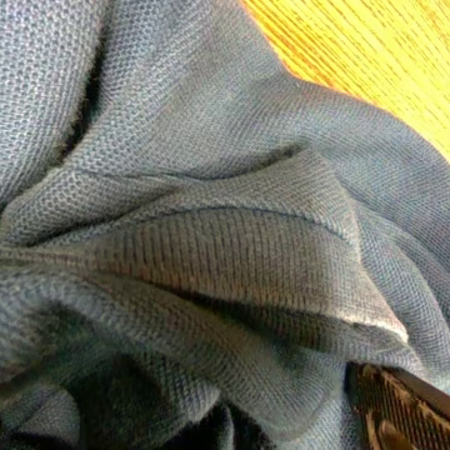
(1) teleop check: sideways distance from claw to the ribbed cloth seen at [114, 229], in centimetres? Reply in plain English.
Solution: Estimate: 1.1 cm left.
